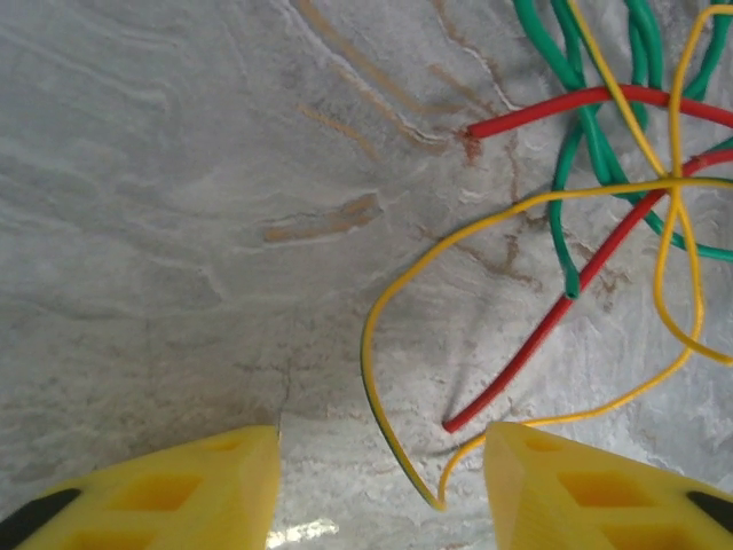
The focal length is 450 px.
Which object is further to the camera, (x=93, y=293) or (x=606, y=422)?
(x=606, y=422)

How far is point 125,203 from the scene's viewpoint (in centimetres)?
6.6

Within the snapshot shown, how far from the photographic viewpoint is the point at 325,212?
8.4 centimetres

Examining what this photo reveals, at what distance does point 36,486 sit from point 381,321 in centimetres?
6.6

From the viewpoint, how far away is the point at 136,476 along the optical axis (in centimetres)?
6.9

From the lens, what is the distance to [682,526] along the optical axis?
0.056 meters

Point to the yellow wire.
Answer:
(367, 344)

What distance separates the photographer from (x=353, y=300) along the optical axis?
9.2cm

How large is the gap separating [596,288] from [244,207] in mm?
111

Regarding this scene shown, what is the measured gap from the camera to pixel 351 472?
0.106 meters

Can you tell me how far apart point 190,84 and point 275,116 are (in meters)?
0.014

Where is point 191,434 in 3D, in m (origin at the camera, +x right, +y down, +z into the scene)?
(-0.033, 0.029, 0.082)

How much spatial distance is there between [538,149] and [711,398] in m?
0.193

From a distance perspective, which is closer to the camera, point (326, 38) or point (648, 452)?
point (326, 38)

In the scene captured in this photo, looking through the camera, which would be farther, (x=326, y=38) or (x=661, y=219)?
(x=661, y=219)

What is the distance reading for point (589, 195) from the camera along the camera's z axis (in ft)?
0.389

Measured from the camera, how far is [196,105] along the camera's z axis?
0.067 metres

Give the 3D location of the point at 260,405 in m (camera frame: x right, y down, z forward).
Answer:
(-0.022, 0.025, 0.088)
